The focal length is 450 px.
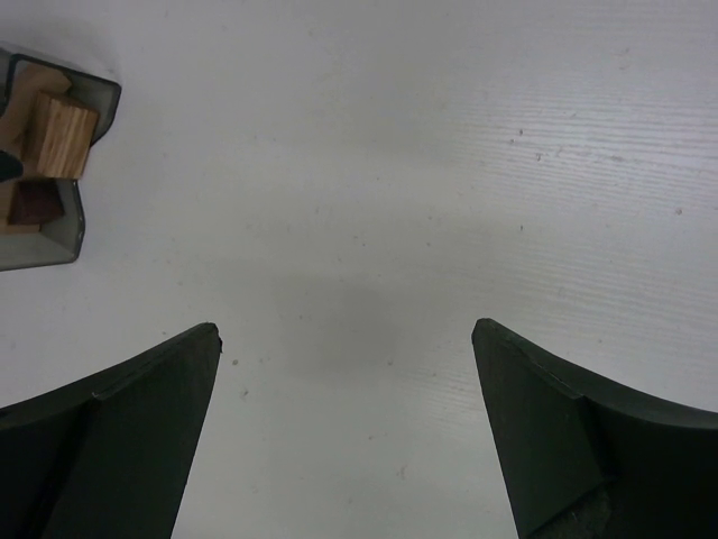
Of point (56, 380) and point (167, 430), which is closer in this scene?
point (167, 430)

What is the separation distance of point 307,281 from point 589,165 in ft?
0.656

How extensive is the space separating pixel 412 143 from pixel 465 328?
5.05 inches

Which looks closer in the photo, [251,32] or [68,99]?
[251,32]

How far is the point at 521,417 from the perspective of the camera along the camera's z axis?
0.344 ft

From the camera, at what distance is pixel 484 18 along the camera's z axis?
0.264m

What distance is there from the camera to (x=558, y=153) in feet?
0.874

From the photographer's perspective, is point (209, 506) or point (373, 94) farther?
point (209, 506)

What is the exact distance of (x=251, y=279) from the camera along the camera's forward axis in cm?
34.1

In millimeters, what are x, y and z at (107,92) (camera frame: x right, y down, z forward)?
(-199, -141, 342)

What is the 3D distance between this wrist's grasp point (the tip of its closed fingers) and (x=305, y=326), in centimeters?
19.0

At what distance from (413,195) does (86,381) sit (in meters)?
0.234

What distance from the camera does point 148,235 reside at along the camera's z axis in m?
0.362

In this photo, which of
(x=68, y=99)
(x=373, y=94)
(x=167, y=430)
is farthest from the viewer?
(x=68, y=99)

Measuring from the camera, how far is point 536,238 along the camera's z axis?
278mm

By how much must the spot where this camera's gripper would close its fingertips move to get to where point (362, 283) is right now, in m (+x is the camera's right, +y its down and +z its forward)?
(0.006, -0.011, 0.167)

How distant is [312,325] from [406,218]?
4.21 inches

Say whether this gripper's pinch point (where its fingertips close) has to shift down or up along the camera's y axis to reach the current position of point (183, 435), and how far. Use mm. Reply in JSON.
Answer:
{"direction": "down", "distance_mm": 25}

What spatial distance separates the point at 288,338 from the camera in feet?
1.118

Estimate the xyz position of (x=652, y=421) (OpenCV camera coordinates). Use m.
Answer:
(0.042, 0.021, 0.063)

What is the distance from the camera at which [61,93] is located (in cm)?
34.2

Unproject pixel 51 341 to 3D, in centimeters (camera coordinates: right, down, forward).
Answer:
(-29.3, 6.5, 41.4)

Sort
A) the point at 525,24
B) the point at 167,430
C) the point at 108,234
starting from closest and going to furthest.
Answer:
1. the point at 167,430
2. the point at 525,24
3. the point at 108,234

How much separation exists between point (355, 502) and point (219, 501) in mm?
129

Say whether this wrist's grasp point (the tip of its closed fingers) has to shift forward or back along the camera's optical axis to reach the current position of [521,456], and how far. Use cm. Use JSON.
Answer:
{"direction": "back", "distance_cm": 4.3}

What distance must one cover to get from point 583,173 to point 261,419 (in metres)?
0.296

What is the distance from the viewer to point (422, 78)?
0.280 m
